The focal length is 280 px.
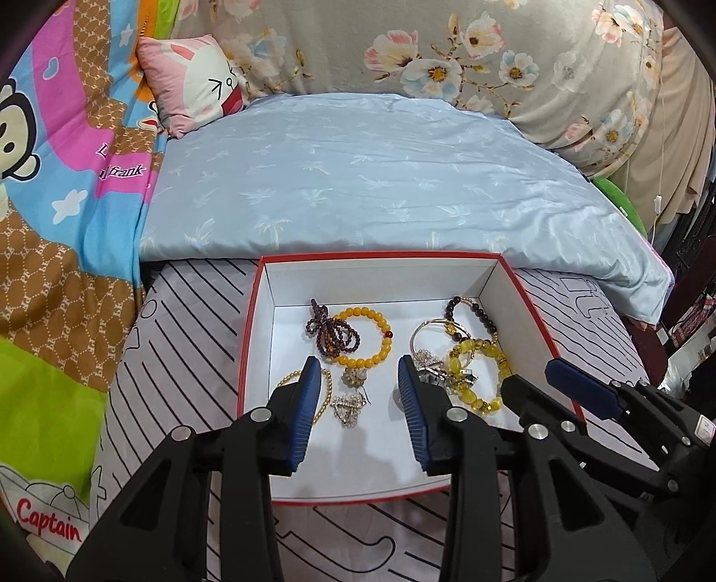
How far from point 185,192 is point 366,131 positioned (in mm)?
426

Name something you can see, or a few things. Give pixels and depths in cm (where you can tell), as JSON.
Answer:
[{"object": "floral cover", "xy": [515, 67]}, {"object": "dark bead bracelet", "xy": [479, 311]}, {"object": "light blue quilt", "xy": [381, 175], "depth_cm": 40.1}, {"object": "dark purple bead strand", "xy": [330, 336]}, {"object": "orange bead bracelet", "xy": [385, 345]}, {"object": "pink rabbit pillow", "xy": [196, 85], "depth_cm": 49.1}]

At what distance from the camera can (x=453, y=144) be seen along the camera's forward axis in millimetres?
584

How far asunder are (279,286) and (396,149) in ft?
1.311

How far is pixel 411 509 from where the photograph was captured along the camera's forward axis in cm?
15.0

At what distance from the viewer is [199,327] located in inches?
9.37

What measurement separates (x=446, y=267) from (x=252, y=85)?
0.976 meters

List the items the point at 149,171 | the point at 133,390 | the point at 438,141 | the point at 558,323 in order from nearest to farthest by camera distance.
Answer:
the point at 133,390
the point at 558,323
the point at 149,171
the point at 438,141

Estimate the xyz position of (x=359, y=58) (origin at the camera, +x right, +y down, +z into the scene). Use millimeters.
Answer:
(5, -789, 688)

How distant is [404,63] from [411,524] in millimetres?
1113

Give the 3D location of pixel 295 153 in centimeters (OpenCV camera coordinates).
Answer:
(-11.0, -24.2, 43.4)

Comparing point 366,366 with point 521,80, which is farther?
point 521,80

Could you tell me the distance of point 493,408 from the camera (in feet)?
0.665

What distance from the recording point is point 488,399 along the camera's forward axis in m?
0.212

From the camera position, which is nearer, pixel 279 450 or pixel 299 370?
pixel 279 450

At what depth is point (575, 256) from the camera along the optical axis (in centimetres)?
33.1

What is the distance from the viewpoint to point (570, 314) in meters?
0.285

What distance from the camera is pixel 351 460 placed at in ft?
0.575
